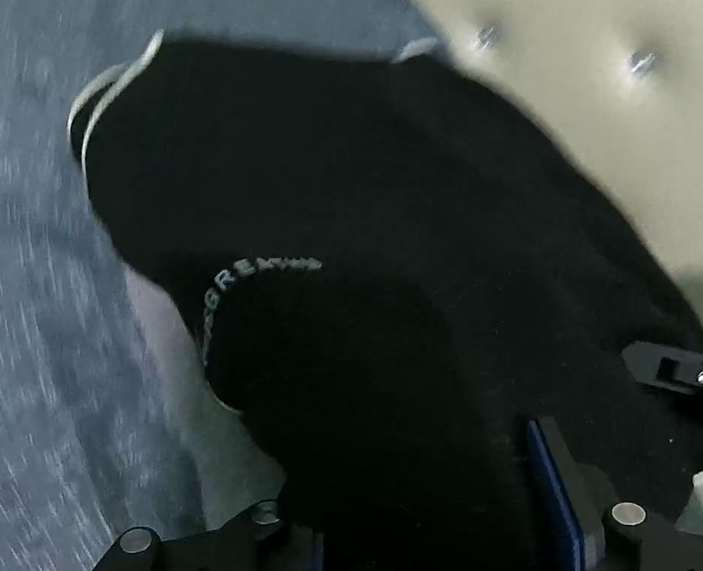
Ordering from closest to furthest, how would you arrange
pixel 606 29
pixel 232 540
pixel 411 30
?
pixel 232 540 → pixel 606 29 → pixel 411 30

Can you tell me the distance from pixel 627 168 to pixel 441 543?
0.307 meters

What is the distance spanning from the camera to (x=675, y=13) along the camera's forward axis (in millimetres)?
216

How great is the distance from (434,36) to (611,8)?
156 mm

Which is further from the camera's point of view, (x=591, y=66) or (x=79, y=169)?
(x=591, y=66)

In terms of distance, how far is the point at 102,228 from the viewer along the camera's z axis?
189mm

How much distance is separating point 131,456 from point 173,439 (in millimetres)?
20

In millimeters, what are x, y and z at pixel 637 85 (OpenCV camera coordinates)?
(192, -146, 258)

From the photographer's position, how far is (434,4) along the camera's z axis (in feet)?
1.167

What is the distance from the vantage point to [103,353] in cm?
17.1

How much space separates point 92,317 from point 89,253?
0.030 m

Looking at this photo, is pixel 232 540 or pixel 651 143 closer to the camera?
pixel 232 540

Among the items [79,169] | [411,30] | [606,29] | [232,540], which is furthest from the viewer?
[411,30]

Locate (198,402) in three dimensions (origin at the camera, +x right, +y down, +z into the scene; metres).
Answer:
(-0.062, 0.045, 0.174)

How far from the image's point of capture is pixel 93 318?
0.175 m

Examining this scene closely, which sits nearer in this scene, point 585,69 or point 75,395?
point 75,395

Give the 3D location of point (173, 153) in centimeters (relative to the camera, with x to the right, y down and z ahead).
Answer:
(-6.7, -4.8, 15.7)

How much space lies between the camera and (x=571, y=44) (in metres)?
0.283

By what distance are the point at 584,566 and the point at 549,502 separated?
2.1 centimetres

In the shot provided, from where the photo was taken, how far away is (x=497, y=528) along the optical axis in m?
0.079

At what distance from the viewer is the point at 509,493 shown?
83 millimetres

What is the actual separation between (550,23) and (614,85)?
0.233ft

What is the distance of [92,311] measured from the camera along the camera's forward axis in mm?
176
